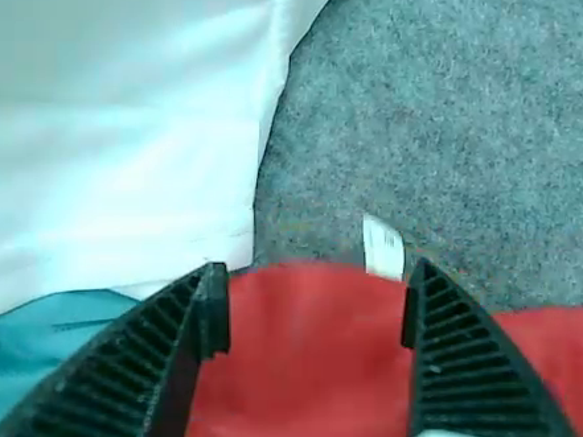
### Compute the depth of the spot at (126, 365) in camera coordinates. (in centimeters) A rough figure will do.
10 centimeters

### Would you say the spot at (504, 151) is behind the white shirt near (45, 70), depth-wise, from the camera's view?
yes

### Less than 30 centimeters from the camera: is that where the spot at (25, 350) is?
yes

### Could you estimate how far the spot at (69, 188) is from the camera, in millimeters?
140 millimeters

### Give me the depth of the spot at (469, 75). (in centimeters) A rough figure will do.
21 centimeters

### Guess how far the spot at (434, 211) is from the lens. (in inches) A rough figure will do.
8 inches

